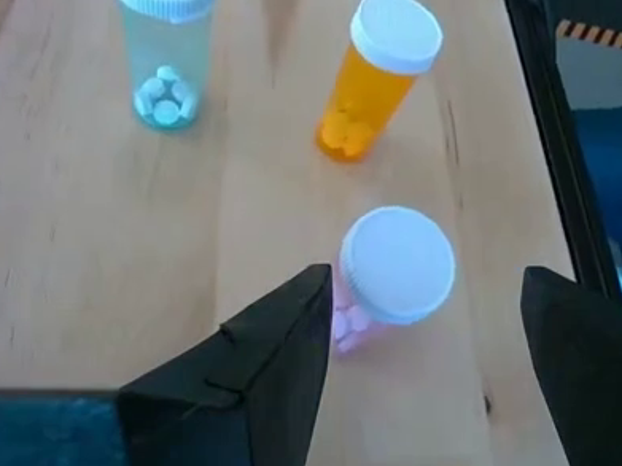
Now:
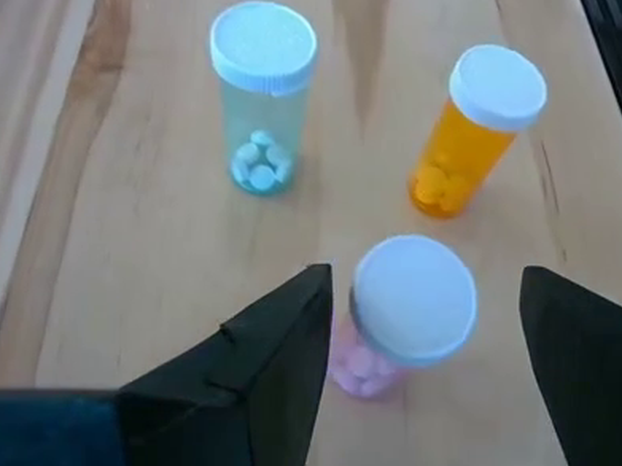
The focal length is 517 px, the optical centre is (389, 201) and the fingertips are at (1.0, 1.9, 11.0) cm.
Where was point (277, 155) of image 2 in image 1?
[183, 90]
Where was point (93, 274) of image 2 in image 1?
out of view
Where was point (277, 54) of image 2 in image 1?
out of view
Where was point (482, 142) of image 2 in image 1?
[384, 86]
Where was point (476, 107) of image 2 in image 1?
[376, 51]
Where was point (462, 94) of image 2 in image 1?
[362, 37]
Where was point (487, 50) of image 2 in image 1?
out of view
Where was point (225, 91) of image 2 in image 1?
[122, 14]
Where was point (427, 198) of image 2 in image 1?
[333, 142]
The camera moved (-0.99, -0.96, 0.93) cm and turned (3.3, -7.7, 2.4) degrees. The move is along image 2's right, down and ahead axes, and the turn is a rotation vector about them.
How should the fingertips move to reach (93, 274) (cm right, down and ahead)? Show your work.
In image 1: out of view, so can't triangulate
Depth ≈ 17.1 cm
Right of the camera = (x − centre x) × depth / focal length = (93 − 389) × 17.1 / 517 = -9.8 cm
Down from the camera = (y − centre y) × depth / focal length = (274 − 201) × 17.1 / 517 = 2.4 cm
From the fingertips = (right, down, depth) − fingertips = (-9.8, 2.4, 17.1) − (1.0, 1.9, 11.0) = (-10.8, 0.5, 6.1) cm
Between the fingers? no
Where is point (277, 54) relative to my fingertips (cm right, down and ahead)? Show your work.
In image 1: out of view, so can't triangulate
Depth ≈ 13.0 cm
Right of the camera = (x − centre x) × depth / focal length = (277 − 389) × 13.0 / 517 = -2.8 cm
Down from the camera = (y − centre y) × depth / focal length = (54 − 201) × 13.0 / 517 = -3.7 cm
From the fingertips = (right, down, depth) − fingertips = (-2.8, -3.7, 13.0) − (1.0, 1.9, 11.0) = (-3.8, -5.6, 2.0) cm
Between the fingers? no
